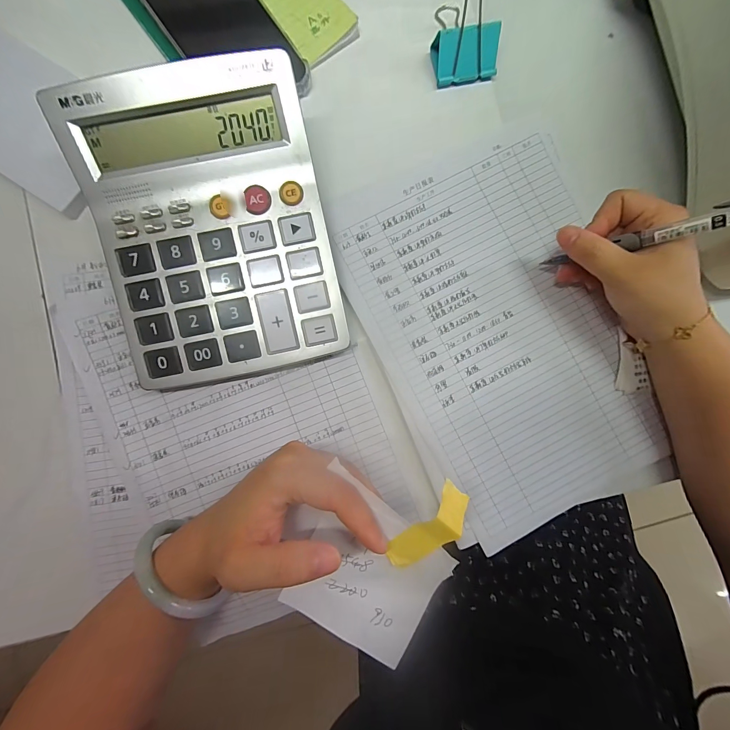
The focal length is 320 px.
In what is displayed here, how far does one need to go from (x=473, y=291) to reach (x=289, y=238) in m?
0.149

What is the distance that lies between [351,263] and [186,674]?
13.62 inches

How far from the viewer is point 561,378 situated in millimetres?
263

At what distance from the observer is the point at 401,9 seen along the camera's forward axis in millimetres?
278

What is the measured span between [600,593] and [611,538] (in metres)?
0.090

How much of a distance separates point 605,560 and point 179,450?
487 millimetres

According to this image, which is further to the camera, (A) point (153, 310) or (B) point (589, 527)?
(B) point (589, 527)

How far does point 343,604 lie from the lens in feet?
0.632

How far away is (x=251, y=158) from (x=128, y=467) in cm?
24.7

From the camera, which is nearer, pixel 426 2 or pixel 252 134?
pixel 252 134

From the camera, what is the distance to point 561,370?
263 mm

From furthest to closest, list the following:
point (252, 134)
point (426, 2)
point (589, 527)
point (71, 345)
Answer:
point (589, 527) → point (426, 2) → point (71, 345) → point (252, 134)

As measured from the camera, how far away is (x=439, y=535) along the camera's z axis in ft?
0.594

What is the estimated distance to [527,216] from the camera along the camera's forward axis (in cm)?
26.7

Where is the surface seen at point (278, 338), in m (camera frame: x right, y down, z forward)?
(-0.065, -0.020, 0.240)

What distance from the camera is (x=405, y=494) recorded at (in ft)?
0.839

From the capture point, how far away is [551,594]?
0.338 metres

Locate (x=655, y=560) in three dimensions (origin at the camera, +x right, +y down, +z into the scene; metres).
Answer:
(0.546, 0.368, 0.608)

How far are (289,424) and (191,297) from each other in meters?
0.118

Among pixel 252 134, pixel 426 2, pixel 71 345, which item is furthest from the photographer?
pixel 426 2

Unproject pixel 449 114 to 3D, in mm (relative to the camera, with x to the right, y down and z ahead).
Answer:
(70, -210, 270)

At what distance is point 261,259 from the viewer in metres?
0.235
